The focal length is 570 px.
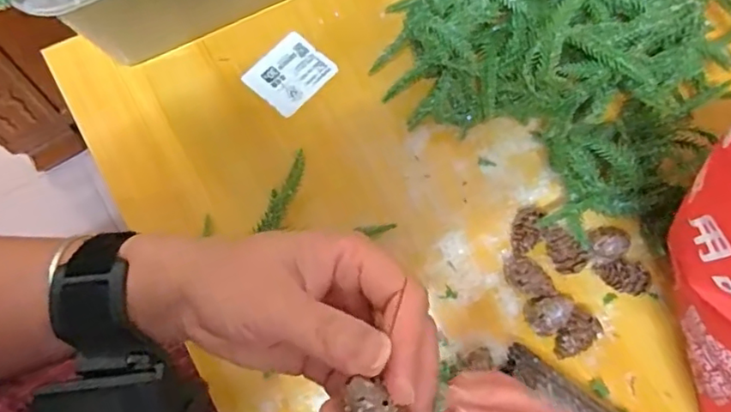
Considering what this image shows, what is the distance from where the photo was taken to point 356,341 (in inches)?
7.67

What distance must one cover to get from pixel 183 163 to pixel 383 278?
0.236 meters

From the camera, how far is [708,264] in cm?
26.6

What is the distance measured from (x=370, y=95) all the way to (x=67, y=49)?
0.744ft

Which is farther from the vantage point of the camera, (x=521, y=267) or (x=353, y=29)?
(x=353, y=29)

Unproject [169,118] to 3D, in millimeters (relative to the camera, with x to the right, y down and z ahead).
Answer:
(-146, -65, 420)

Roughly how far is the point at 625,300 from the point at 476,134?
0.521 feet

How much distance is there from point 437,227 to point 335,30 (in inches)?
7.07

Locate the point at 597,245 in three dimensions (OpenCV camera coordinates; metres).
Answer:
(0.160, 0.027, 0.390)

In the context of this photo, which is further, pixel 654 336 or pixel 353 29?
pixel 353 29

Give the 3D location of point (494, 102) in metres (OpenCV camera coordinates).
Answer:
(0.092, -0.074, 0.403)

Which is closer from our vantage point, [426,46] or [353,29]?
[426,46]

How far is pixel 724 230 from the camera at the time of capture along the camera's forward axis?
248 millimetres

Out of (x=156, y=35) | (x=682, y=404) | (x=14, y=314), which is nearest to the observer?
(x=14, y=314)

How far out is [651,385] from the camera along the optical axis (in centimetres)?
38.2

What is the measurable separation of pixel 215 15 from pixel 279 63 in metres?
0.060

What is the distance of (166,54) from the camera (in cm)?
43.2

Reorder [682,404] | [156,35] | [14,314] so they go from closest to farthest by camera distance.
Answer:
[14,314], [682,404], [156,35]

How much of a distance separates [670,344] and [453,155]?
199mm

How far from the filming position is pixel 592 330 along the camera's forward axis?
370mm

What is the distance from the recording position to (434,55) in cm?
39.4

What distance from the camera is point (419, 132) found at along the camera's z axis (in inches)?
16.67

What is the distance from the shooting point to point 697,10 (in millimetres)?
406
